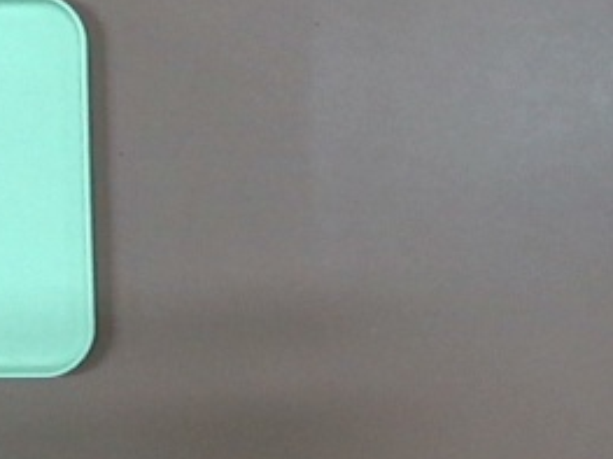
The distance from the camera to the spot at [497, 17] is 612 mm.
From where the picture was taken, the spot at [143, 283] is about 657 mm away.
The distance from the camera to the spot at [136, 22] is 645 mm.
